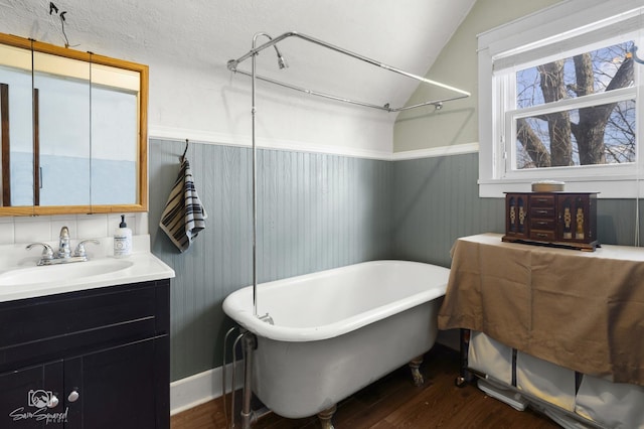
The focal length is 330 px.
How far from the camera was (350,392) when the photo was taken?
167 centimetres

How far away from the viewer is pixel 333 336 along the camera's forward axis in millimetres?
1479

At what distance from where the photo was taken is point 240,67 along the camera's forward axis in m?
2.04

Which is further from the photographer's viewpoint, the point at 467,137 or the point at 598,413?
the point at 467,137

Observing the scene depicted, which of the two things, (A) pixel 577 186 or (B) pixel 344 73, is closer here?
(A) pixel 577 186

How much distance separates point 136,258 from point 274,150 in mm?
1070

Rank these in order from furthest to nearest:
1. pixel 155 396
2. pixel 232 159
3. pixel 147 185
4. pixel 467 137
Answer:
1. pixel 467 137
2. pixel 232 159
3. pixel 147 185
4. pixel 155 396

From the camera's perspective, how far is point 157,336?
134 centimetres

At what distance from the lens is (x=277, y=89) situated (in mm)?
2238

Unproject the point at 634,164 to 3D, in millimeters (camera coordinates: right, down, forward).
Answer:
(1706, -272, 1828)

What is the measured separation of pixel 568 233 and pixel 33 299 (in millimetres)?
2326

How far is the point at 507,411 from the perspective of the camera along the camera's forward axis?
1.85 meters

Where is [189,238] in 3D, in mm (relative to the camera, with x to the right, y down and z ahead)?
(-696, 124, 1761)

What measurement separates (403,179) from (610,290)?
174 centimetres

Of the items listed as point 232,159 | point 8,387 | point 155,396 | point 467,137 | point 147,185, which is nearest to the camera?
point 8,387

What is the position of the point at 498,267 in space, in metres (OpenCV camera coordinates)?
(0.97, 0.29, 1.84)

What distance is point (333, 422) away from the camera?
1.77m

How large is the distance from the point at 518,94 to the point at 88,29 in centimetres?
258

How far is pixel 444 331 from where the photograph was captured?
2607 mm

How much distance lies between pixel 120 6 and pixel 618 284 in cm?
252

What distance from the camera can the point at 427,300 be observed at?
192 centimetres

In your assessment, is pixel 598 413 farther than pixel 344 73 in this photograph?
No

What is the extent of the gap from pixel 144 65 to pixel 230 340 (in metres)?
1.61
